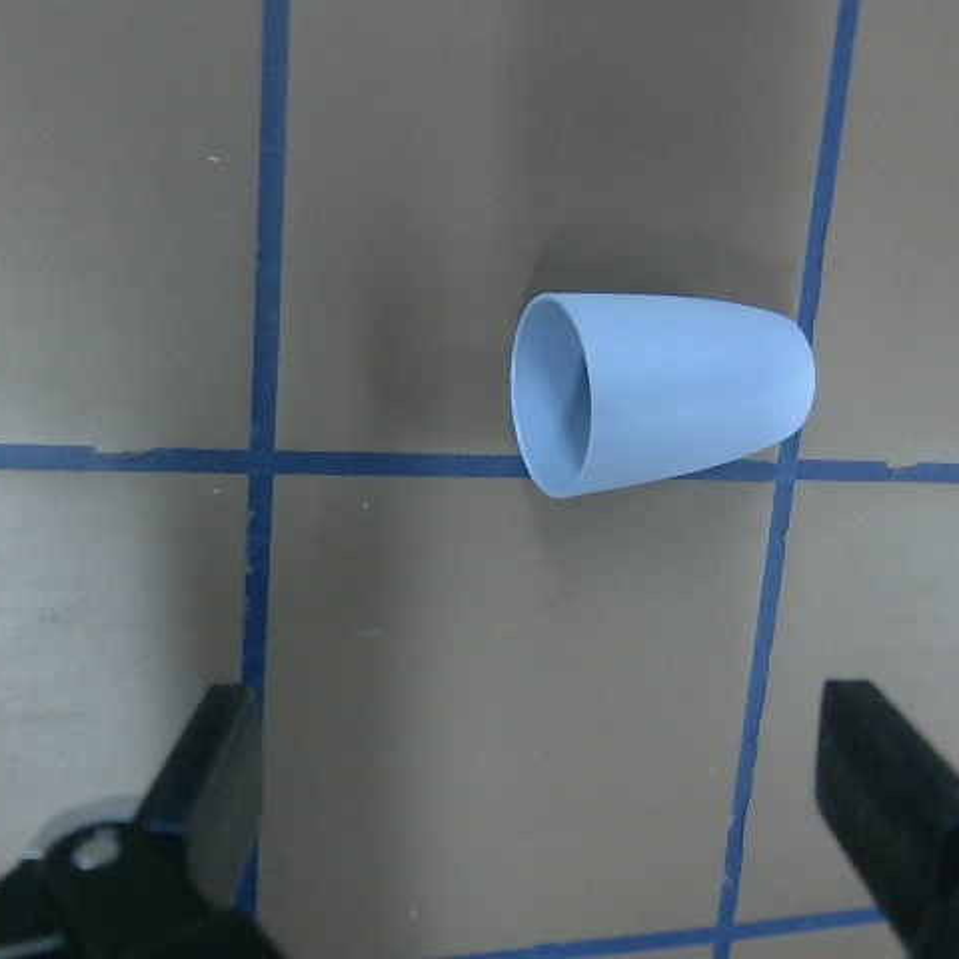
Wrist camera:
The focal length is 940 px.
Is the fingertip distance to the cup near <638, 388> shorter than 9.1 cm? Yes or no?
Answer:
no
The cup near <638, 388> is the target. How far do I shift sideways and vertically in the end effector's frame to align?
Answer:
right by 4.5 cm, then up by 3.2 cm
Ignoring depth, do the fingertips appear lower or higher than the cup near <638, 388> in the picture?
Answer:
lower
